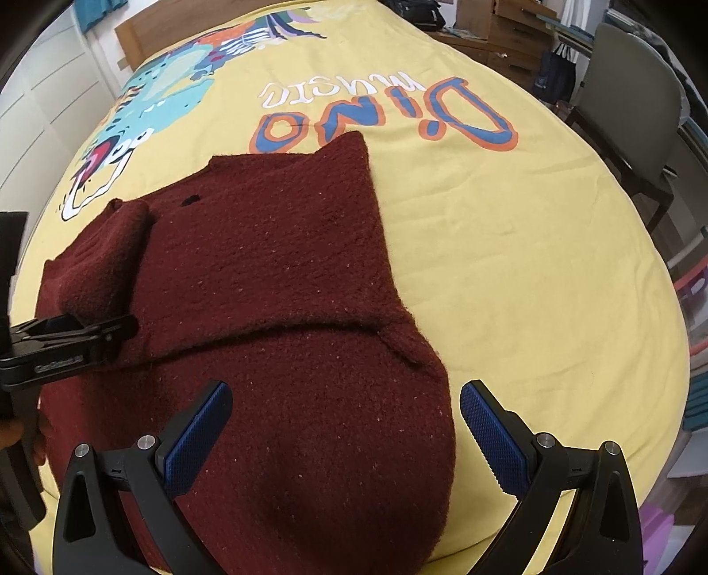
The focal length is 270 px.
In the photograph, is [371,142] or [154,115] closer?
[371,142]

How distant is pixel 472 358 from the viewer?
0.174 metres

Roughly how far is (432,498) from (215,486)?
14.4 centimetres

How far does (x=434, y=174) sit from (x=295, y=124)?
0.615 feet

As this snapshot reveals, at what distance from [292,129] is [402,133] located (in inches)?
5.18

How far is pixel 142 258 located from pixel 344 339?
0.218m

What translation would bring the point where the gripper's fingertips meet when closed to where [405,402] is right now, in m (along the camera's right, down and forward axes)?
(0.032, 0.024, 0.029)

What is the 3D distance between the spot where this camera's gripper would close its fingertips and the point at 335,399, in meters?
0.042

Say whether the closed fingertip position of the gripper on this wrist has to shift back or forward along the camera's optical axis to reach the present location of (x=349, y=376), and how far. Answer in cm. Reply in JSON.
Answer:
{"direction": "forward", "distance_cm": 3.8}

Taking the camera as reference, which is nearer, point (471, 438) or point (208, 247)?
point (471, 438)

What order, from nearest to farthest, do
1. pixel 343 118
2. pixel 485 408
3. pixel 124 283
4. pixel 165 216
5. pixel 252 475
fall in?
pixel 485 408
pixel 252 475
pixel 124 283
pixel 165 216
pixel 343 118

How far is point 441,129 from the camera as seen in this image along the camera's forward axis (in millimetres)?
255

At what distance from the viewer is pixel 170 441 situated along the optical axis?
0.063 m

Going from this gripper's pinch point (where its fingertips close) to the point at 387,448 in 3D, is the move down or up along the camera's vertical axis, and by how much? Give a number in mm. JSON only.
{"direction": "down", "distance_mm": 51}

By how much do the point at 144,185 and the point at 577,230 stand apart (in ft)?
1.808

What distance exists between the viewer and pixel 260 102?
1.092 feet

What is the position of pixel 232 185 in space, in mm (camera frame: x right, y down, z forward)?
(-118, -118, 239)

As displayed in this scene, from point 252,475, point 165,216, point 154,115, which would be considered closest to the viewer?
point 252,475

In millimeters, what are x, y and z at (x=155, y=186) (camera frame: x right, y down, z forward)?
(-261, -156, 274)

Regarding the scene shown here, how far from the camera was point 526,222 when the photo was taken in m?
0.213

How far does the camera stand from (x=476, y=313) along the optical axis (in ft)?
0.611

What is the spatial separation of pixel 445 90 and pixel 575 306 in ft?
1.247

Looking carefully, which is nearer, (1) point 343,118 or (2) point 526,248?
(2) point 526,248

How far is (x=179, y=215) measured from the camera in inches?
8.90

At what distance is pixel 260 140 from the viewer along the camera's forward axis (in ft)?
0.916

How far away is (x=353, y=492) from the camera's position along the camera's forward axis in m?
0.138

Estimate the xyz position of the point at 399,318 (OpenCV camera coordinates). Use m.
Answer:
(0.031, 0.010, 0.173)
